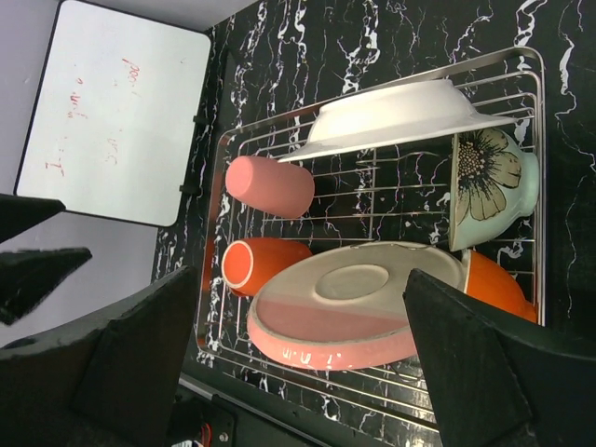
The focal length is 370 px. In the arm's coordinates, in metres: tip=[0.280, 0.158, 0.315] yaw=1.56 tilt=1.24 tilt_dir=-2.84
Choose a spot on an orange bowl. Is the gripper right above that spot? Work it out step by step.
Orange bowl: at (489, 283)
Going straight down, the gripper lands at: (493, 300)
Offset right in the picture ≈ 0.027 m
Offset up in the picture ≈ 0.007 m
Picture right, in the arm's axes = (cos(yaw), sin(yaw)) = (cos(1.56), sin(1.56)) = (0.011, 1.000)
Picture up, in the arm's axes = (-sin(yaw), cos(yaw)) = (-1.000, 0.011)
Move = offset right × picture right + offset up × picture up = 0.027 × (0.011, 1.000) + 0.007 × (-1.000, 0.011) = (-0.007, 0.027) m
Goal = tip + move = (0.280, 0.158) + (-0.007, 0.027) = (0.273, 0.185) m
Distance to move = √((-0.007)² + 0.027²) = 0.028 m
Lined up (within 0.02 m)? 0.028 ≥ 0.02, so no
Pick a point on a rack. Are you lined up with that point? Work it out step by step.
Rack: at (382, 193)
Going straight down, the gripper lands at: (493, 300)
Offset right in the picture ≈ -0.115 m
Offset up in the picture ≈ 0.141 m
Picture right, in the arm's axes = (cos(yaw), sin(yaw)) = (cos(1.56), sin(1.56)) = (0.011, 1.000)
Picture up, in the arm's axes = (-sin(yaw), cos(yaw)) = (-1.000, 0.011)
Move = offset right × picture right + offset up × picture up = -0.115 × (0.011, 1.000) + 0.141 × (-1.000, 0.011) = (-0.142, -0.113) m
Goal = tip + move = (0.280, 0.158) + (-0.142, -0.113) = (0.138, 0.045) m
Distance to move = √((-0.142)² + (-0.113)²) = 0.181 m
Lined up (within 0.02 m)? 0.181 ≥ 0.02, so no
